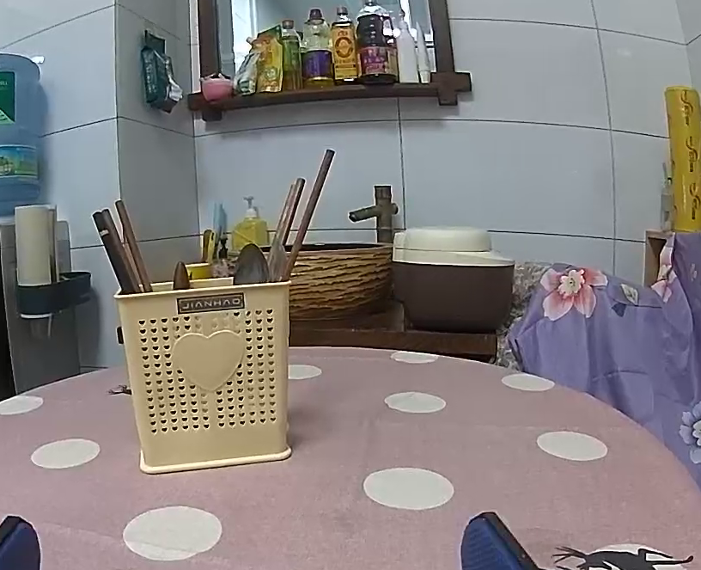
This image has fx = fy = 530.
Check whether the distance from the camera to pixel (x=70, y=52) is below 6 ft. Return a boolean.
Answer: true
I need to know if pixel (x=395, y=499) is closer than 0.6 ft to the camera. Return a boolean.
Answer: false
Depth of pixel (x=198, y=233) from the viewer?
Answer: About 4.9 ft from the camera.
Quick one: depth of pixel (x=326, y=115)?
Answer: It's 4.7 ft away.
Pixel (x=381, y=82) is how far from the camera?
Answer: Close to 4.2 ft.
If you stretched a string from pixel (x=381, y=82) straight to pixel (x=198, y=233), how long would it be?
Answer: Straight line: 2.2 ft.
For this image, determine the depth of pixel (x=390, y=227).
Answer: 4.4 ft, roughly.
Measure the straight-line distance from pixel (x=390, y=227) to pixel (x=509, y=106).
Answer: That's roughly 1.6 ft.
